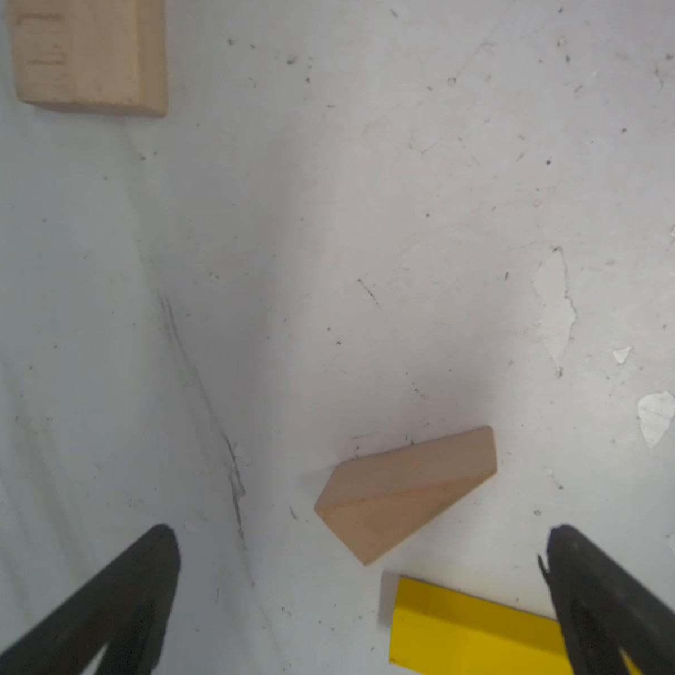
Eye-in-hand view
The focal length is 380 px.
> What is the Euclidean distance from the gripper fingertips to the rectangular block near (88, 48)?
The rectangular block near (88, 48) is 18.3 cm away.
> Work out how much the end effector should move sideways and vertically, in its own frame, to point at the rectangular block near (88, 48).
You'd move 10.1 cm to the left and 11.3 cm up.
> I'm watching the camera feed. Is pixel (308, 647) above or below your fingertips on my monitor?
In the image, pixel (308, 647) is below the fingertips.
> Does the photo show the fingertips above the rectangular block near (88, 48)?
No.
